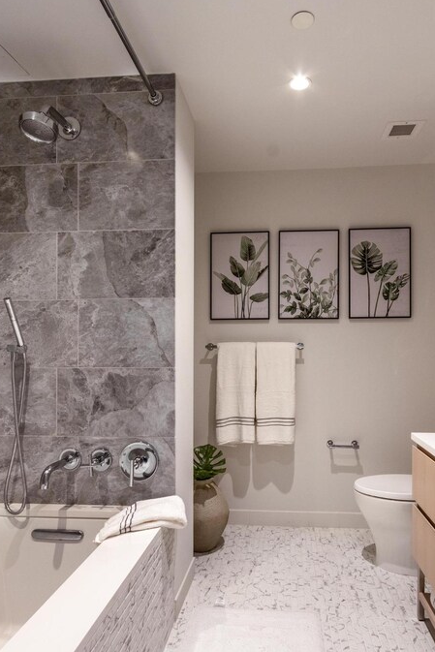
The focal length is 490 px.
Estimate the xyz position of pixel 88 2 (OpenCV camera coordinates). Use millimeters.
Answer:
(-434, -1101, 1757)

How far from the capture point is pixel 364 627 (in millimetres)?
2004

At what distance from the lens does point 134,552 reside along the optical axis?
1663mm

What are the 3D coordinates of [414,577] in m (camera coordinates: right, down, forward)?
(1.00, 1.28, 2.40)

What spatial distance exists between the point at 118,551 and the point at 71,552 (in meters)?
0.44

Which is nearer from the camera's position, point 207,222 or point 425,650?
point 425,650

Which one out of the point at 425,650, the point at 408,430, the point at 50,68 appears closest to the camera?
the point at 425,650

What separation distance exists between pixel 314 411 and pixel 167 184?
1738mm

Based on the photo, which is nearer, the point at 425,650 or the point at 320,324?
the point at 425,650

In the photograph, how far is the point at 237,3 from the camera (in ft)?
5.61

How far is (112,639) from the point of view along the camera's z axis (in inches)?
53.7

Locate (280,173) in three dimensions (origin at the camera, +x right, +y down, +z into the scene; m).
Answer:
(0.41, -0.98, 3.21)

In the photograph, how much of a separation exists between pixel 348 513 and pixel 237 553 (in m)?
0.80

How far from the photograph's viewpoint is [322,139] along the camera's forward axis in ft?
9.07

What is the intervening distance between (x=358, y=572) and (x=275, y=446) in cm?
91

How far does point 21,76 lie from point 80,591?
208 centimetres

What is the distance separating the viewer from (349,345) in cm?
310

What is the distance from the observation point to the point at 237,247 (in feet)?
10.5

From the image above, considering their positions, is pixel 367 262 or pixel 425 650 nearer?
pixel 425 650

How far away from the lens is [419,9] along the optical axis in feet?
5.58

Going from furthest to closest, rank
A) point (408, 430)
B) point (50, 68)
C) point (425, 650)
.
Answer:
1. point (408, 430)
2. point (50, 68)
3. point (425, 650)

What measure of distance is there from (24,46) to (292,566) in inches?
106

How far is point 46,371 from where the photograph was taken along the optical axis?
2.20 metres
